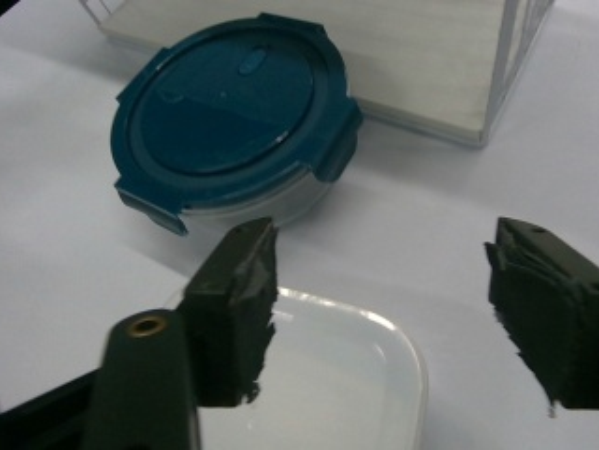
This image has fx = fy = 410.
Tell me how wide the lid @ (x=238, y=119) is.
14.3cm

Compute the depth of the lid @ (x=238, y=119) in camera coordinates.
23.3cm

